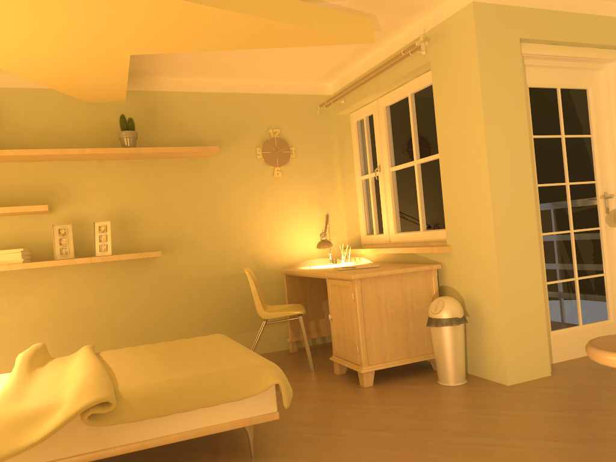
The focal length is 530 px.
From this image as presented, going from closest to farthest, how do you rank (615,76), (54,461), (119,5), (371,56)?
(54,461), (119,5), (615,76), (371,56)

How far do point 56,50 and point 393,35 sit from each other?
7.48 ft

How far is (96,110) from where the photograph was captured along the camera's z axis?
424 centimetres

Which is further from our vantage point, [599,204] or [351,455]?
[599,204]

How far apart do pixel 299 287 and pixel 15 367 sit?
8.16 feet

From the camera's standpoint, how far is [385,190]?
4.54 metres

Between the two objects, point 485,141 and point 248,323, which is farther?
point 248,323

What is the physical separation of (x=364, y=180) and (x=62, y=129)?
8.38ft

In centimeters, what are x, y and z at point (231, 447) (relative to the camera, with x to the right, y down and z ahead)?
(-37, 105, 258)

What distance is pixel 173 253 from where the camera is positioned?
442 cm

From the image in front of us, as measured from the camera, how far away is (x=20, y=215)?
3977 millimetres

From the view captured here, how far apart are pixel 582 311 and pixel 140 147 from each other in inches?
140

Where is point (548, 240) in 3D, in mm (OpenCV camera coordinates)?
(1628, 67, 3604)

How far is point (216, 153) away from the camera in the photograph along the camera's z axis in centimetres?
440

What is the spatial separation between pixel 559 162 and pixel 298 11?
2.06 meters

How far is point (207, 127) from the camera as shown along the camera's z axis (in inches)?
180

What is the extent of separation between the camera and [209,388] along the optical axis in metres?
2.27

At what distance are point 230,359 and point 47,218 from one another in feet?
7.58

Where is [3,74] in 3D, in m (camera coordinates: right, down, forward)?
(-2.28, -1.17, 4.00)

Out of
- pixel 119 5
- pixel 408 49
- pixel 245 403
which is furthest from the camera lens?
pixel 408 49

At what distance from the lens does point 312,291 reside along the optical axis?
4.69 m

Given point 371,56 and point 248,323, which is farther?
point 248,323

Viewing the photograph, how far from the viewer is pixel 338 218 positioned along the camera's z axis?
5010 mm
